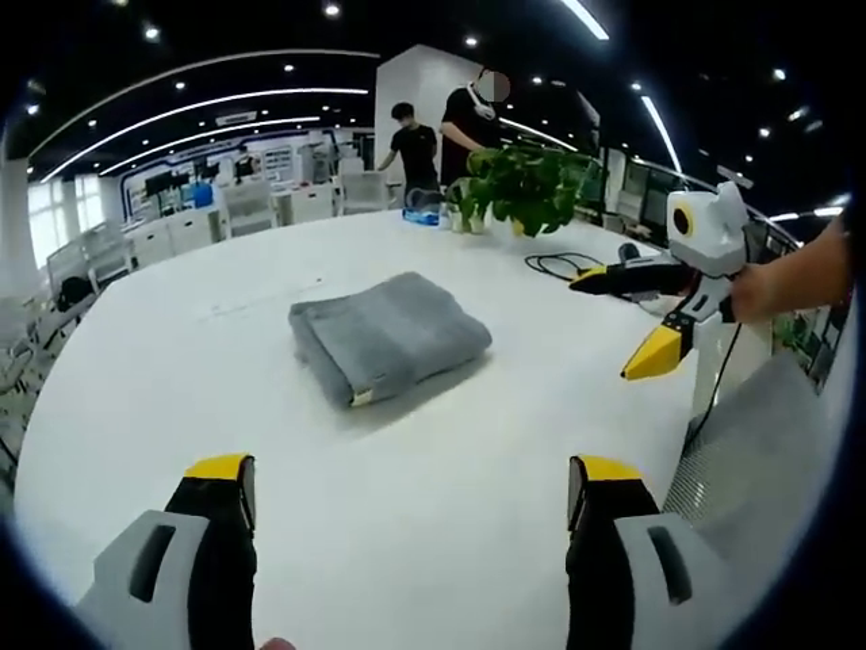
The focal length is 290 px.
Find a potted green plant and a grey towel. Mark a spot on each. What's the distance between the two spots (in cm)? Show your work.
Potted green plant: pixel (525, 183), depth ≈ 62.2 cm
Grey towel: pixel (390, 336), depth ≈ 28.9 cm
Gap in the image plane ≈ 46.9 cm
Depth gap = 62.2 - 28.9 = 33.3 cm
Distance = √(gap in the image plane² + depth gap²) = √(46.9² + 33.3²) = 57.5 cm
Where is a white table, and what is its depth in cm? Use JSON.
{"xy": [406, 474], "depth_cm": 20.2}
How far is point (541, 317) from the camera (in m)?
0.433
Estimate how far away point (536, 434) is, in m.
0.241
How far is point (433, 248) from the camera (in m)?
0.703
